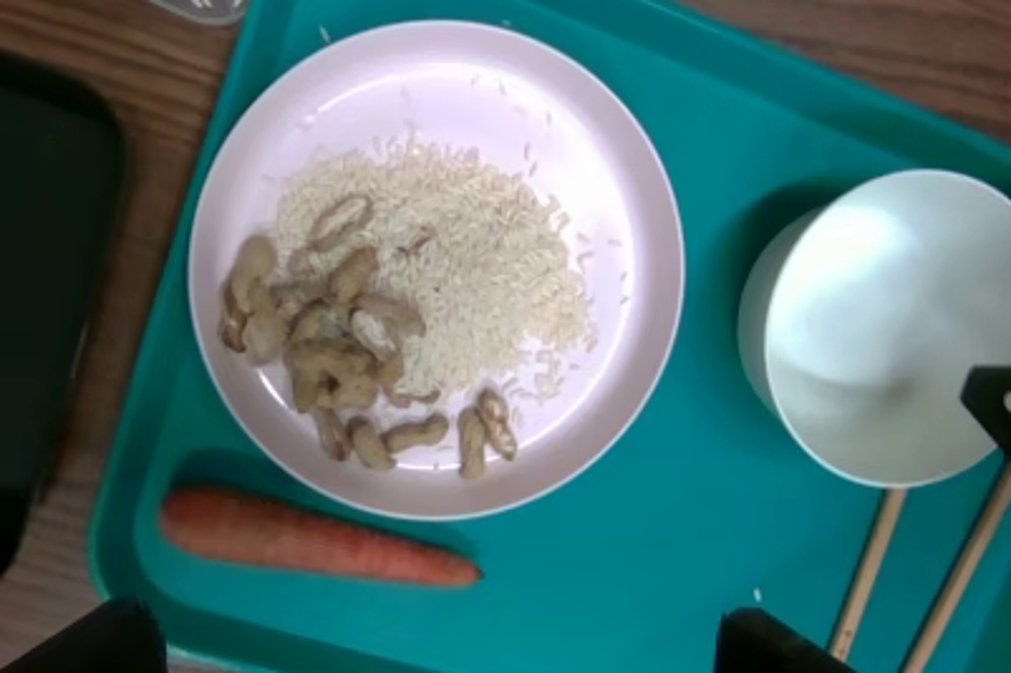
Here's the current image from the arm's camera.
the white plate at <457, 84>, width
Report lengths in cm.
About 18.6 centimeters, judging by the image.

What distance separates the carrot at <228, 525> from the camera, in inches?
The camera is 12.0 inches from the carrot at <228, 525>.

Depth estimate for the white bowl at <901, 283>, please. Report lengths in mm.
Roughly 345 millimeters from the viewpoint.

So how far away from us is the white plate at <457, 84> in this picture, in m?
It's roughly 0.308 meters from the lens.

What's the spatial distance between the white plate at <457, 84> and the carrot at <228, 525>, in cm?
About 18.6 centimeters, straight-line.

